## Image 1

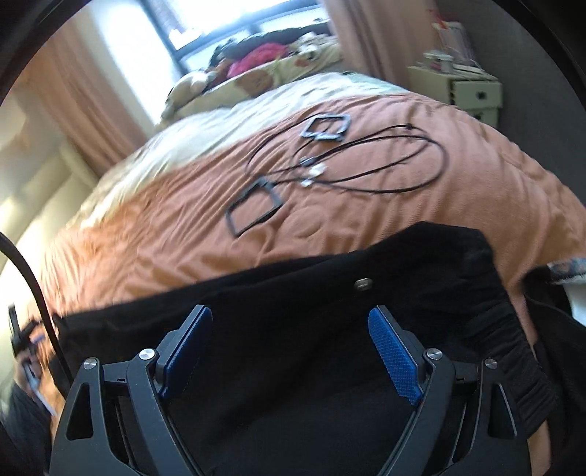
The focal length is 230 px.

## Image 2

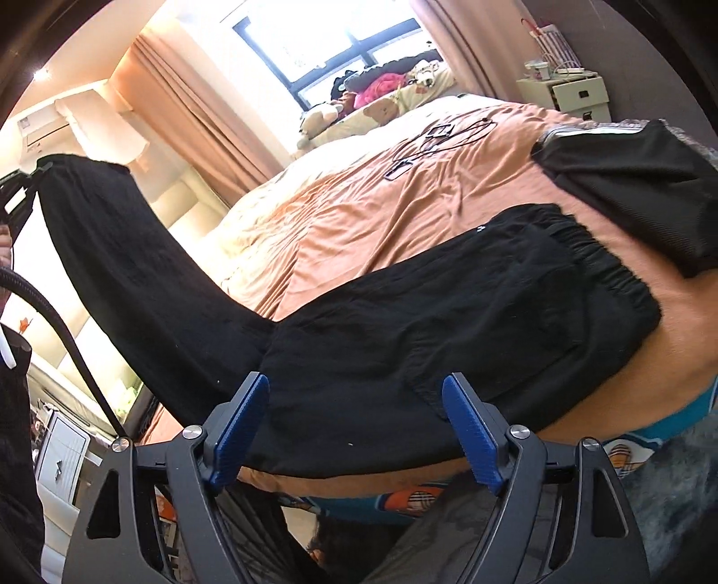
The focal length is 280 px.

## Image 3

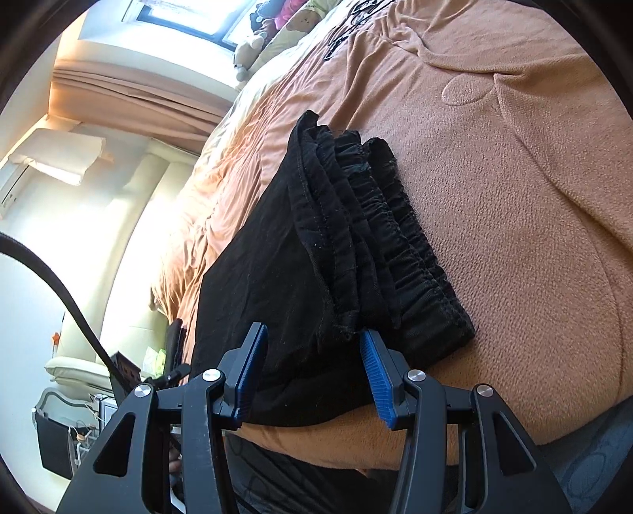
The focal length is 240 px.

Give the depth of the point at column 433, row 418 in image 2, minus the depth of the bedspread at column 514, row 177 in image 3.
6.3cm
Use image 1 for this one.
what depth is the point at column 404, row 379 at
6.5cm
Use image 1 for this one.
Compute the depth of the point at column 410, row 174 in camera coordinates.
22.0cm
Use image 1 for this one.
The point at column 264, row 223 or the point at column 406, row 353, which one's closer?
the point at column 406, row 353
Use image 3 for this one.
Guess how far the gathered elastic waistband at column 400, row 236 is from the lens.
15.5cm
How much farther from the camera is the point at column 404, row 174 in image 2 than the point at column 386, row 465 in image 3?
36.4cm
